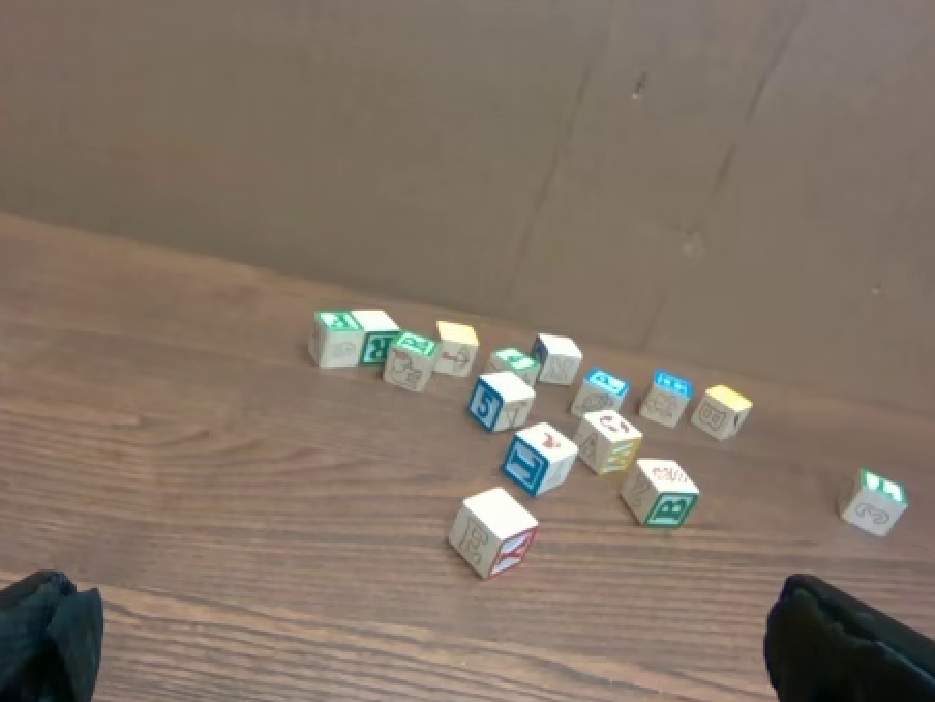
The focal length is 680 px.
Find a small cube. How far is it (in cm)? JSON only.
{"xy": [493, 535], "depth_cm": 33.5}
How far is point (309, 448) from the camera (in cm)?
40.6
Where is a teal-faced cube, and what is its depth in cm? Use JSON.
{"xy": [336, 340], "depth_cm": 48.1}
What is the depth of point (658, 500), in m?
0.409
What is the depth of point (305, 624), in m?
0.297
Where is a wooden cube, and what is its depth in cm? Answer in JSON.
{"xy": [543, 452], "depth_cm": 40.8}
